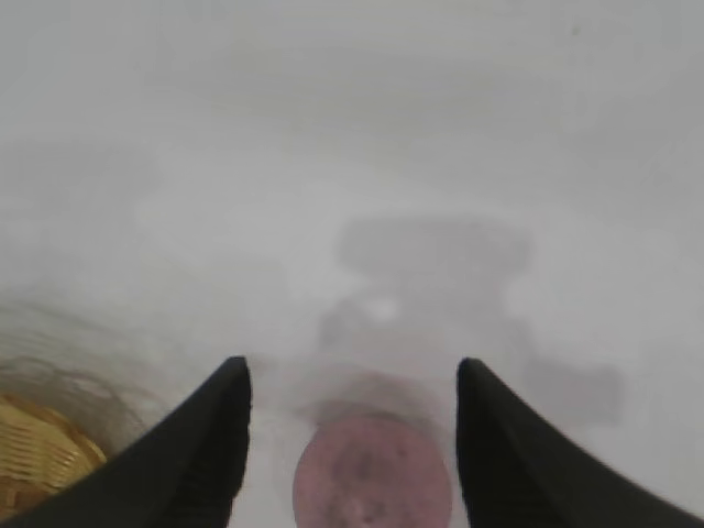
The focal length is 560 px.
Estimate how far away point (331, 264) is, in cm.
25.3
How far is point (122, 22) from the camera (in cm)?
28.3
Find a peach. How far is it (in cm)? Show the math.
Position in the image: (373, 476)
Endpoints: (296, 470), (448, 470)
Span in pixels = 448 - 296 = 152 px
Real span: about 6.1 cm
Distance from the camera = focal length * real span / span in pixels = 560 * 6.1 / 152 = 22.5 cm
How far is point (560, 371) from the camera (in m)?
0.234
